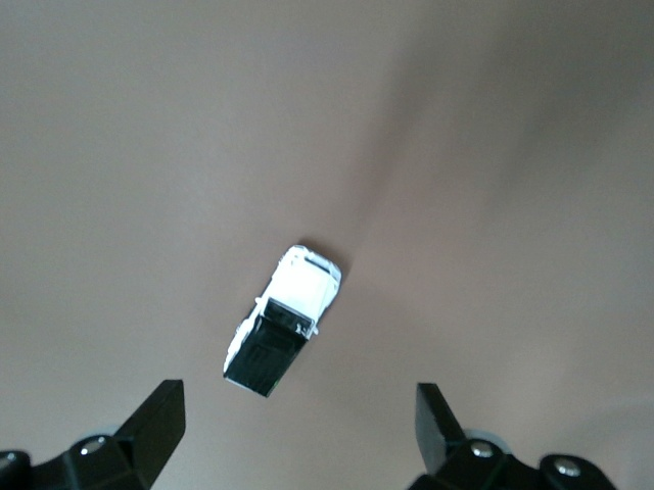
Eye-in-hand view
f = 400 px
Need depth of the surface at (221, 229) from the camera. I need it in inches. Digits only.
13.0
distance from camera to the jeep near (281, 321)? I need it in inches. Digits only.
12.0
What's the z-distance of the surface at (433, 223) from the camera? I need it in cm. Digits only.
31.8
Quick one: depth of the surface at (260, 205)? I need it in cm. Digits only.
32.0
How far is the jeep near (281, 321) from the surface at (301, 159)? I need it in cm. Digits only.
12.6
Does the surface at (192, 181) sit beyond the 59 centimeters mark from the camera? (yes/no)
no
